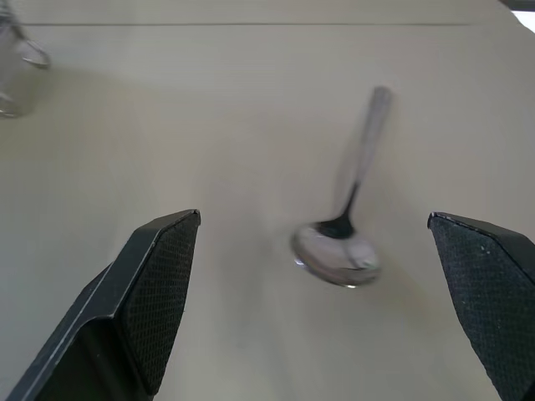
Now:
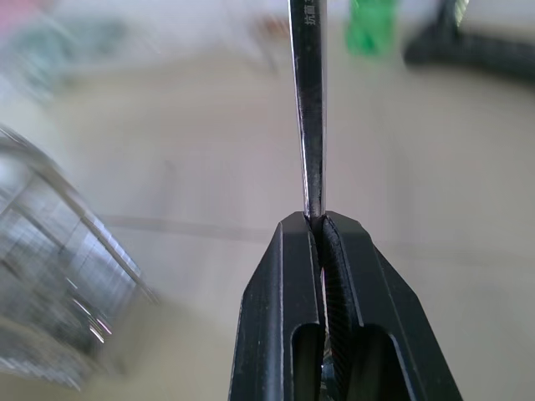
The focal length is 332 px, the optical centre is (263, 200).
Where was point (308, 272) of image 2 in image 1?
on the gripper
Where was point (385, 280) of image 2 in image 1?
on the gripper
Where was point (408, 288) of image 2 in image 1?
on the gripper
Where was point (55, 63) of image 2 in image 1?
out of view
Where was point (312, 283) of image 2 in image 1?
on the gripper
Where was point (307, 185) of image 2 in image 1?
moved
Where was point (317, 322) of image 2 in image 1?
on the gripper
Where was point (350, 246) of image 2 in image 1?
on the gripper
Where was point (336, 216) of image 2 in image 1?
on the gripper
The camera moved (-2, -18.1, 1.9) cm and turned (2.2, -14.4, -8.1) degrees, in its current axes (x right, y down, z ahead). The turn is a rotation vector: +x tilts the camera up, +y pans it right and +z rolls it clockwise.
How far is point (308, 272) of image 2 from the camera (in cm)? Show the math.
Match in image 1: it moves with the camera, so can't triangulate
Estimated depth ~ 6.6 cm
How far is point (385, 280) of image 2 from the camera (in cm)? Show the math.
Match in image 1: it moves with the camera, so can't triangulate
Estimated depth ~ 6.5 cm
